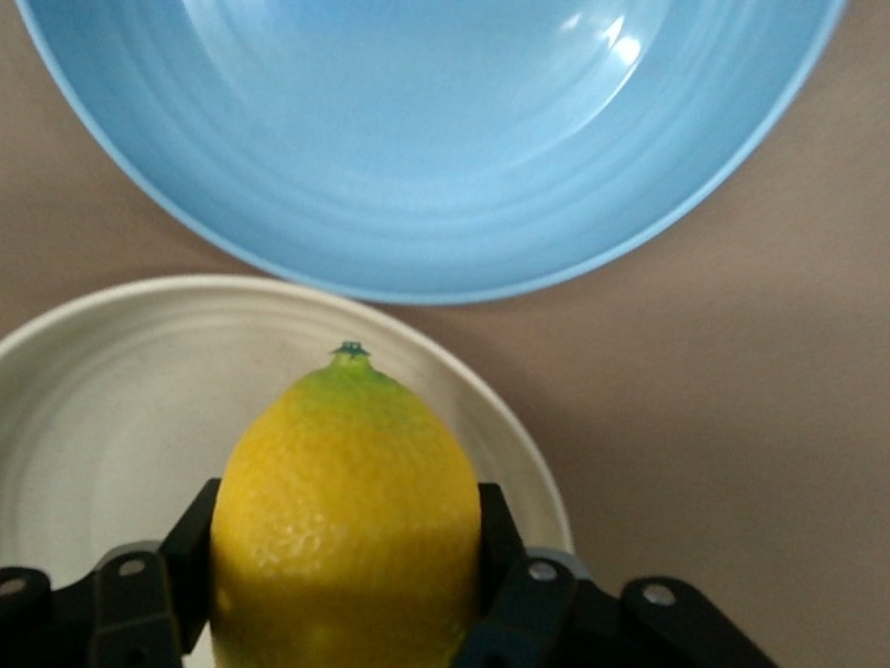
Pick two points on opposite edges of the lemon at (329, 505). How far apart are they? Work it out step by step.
True size ~ 5.3 cm
Opposite edges: (216, 505), (478, 505)
Apparent size = 478 - 216 = 262 px
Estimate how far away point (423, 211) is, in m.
0.163
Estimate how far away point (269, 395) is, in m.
0.179
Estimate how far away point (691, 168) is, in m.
0.149
